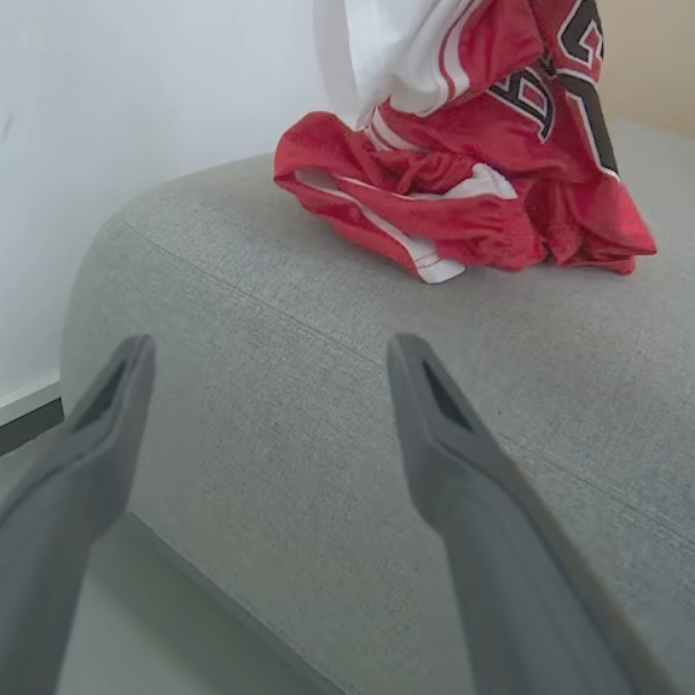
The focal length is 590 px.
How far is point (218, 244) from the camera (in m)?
0.387
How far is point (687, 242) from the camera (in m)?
0.465
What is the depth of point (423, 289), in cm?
35.3
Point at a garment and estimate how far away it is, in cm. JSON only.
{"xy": [451, 164], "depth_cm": 33.4}
